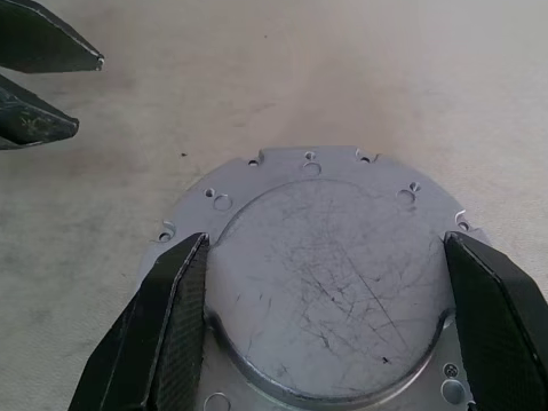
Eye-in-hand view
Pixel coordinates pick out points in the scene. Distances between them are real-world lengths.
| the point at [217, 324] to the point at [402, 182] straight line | 5.8 cm |
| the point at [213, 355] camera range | 9.6 cm |
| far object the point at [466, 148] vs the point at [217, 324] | the point at [466, 148] |
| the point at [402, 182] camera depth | 11.7 cm |
